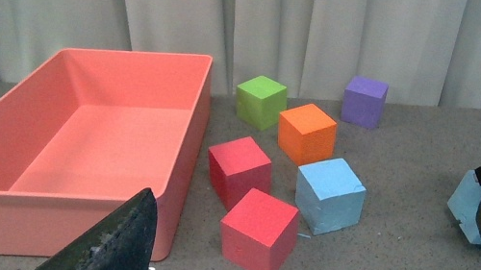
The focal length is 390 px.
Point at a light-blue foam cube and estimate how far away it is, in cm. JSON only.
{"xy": [331, 194], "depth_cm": 42.5}
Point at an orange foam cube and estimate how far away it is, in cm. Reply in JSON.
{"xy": [308, 132], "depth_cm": 52.9}
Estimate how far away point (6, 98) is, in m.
0.478
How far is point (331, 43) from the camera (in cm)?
66.2
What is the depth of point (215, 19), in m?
0.651
